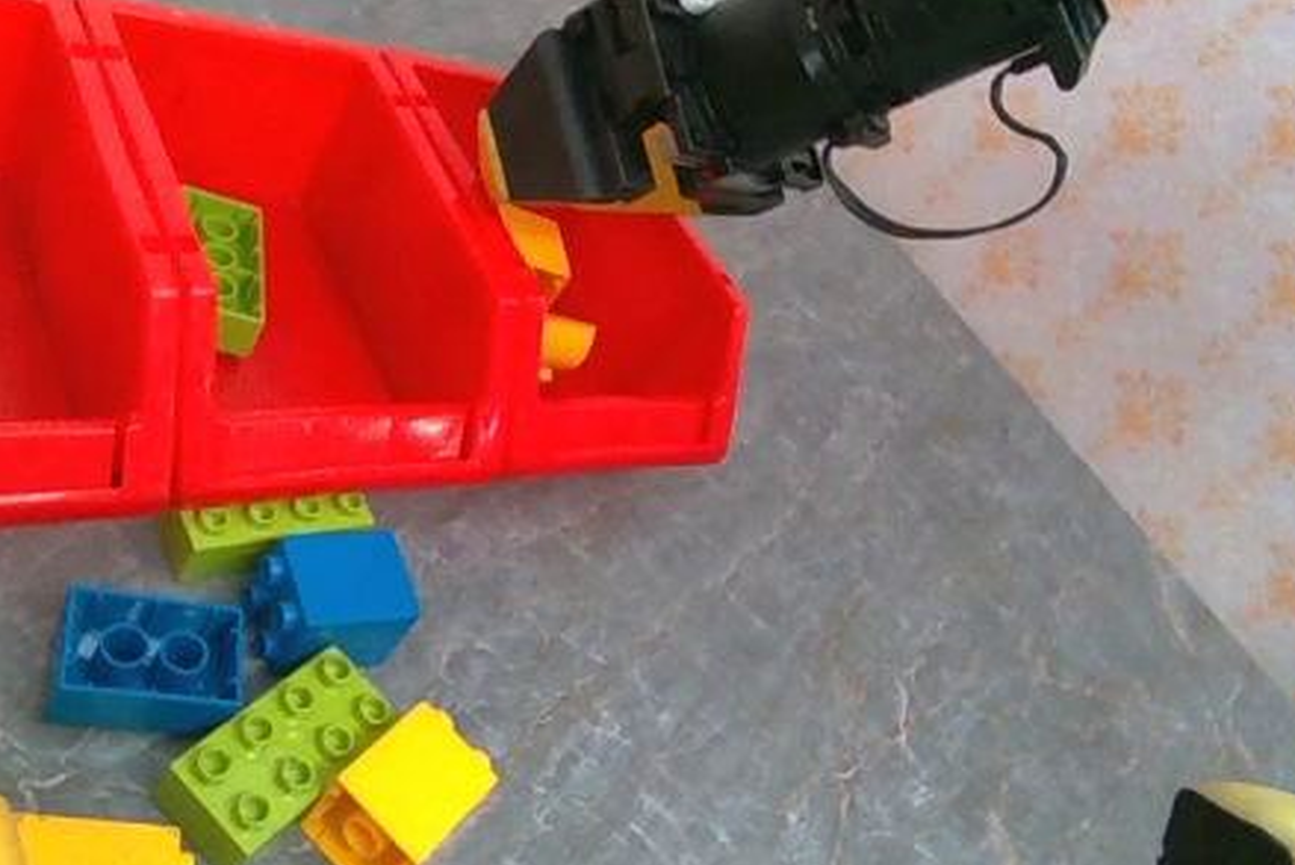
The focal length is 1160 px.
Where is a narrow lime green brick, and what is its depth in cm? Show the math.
Pixel: (252, 777)
Opposite edges: (242, 716), (315, 804)
Size in pixels = sqrt((315 - 242)^2 + (804 - 716)^2) = 114 px
True size ≈ 3.1 cm
Depth = focal length * true size / size in pixels = 1160 * 3.1 / 114 = 31.5 cm
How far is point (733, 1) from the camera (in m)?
0.380
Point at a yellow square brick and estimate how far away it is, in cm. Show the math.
Pixel: (417, 783)
Opposite edges: (335, 861), (462, 742)
Size in pixels = sqrt((462 - 335)^2 + (861 - 742)^2) = 174 px
True size ≈ 4.8 cm
Depth = focal length * true size / size in pixels = 1160 * 4.8 / 174 = 32.0 cm
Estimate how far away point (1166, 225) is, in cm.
74.8
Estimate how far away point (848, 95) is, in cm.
36.0
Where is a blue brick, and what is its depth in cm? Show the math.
Pixel: (143, 665)
Opposite edges: (58, 651), (242, 678)
Size in pixels = sqrt((242 - 58)^2 + (678 - 651)^2) = 186 px
True size ≈ 4.9 cm
Depth = focal length * true size / size in pixels = 1160 * 4.9 / 186 = 30.6 cm
